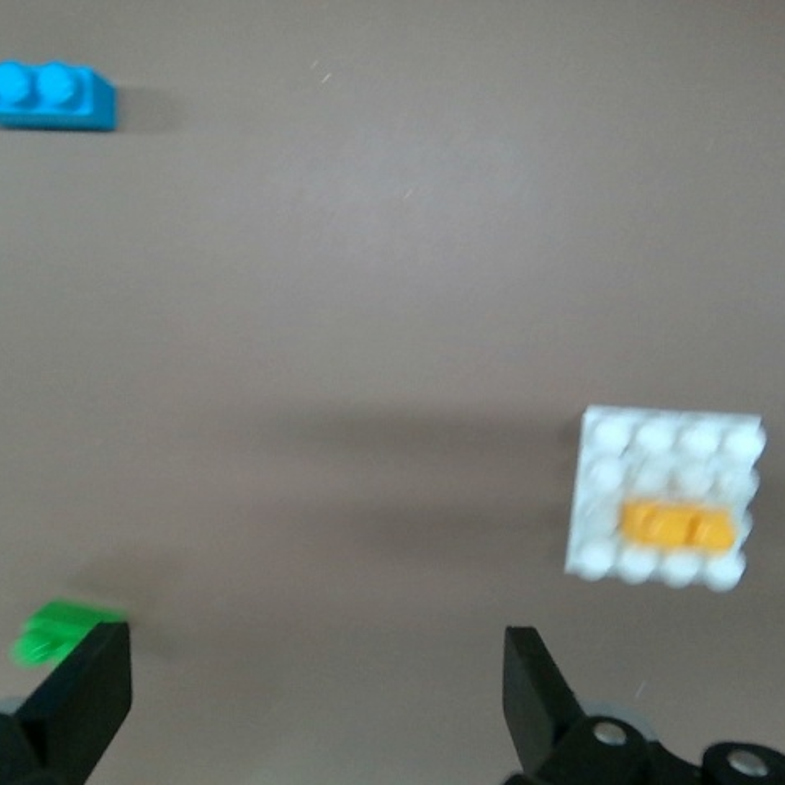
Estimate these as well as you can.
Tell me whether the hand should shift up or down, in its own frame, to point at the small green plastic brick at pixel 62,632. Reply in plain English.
In the end effector's frame, pointing straight at the small green plastic brick at pixel 62,632 requires the gripper to move down.
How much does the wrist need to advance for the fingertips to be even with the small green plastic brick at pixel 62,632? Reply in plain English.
The axial distance from the jaws to the small green plastic brick at pixel 62,632 is 12.9 inches.
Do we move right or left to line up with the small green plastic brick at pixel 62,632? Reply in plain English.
To center on the small green plastic brick at pixel 62,632, the arm must translate left.
